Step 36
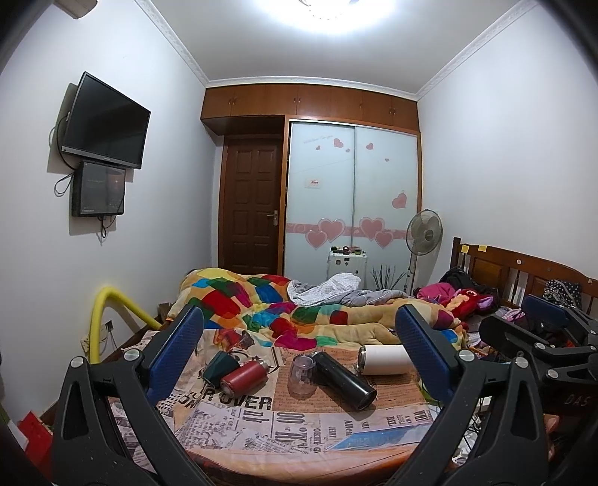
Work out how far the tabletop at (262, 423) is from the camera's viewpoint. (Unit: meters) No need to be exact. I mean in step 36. 0.4 m.
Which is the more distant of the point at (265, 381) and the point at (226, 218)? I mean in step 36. The point at (226, 218).
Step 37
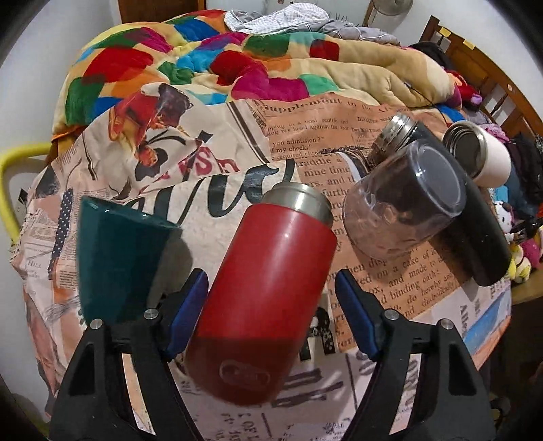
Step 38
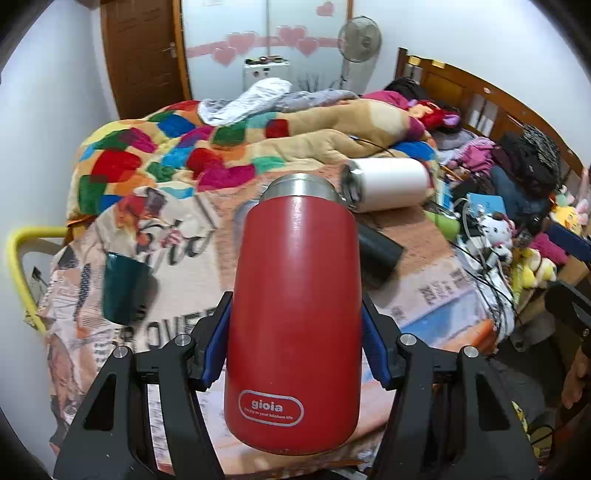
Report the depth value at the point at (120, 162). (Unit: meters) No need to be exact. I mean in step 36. 1.0 m.
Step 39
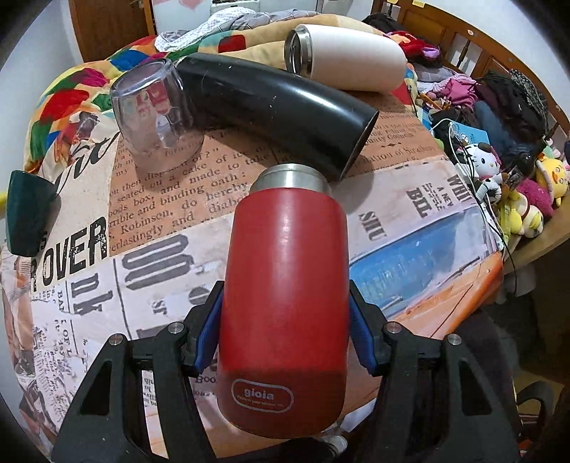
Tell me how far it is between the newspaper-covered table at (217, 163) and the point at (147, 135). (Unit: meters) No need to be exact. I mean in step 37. 0.1 m.
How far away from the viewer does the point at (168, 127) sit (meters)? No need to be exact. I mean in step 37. 0.2 m.
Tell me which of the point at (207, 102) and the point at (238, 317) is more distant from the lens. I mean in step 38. The point at (207, 102).
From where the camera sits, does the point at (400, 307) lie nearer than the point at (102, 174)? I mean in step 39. Yes.
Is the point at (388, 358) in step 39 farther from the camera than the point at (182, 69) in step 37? No.
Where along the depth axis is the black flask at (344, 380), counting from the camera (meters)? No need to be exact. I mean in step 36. 0.4 m.
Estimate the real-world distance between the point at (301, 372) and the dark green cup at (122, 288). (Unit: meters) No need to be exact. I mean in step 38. 0.3 m.
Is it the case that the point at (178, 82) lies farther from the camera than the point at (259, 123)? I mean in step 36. No.
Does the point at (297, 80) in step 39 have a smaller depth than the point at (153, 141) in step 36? Yes.
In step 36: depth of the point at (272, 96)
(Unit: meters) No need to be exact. 2.2 m.
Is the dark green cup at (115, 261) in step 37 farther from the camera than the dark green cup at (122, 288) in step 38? No.
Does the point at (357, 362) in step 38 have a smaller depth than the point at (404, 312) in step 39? Yes.
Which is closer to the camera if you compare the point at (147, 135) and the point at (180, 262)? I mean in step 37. The point at (180, 262).
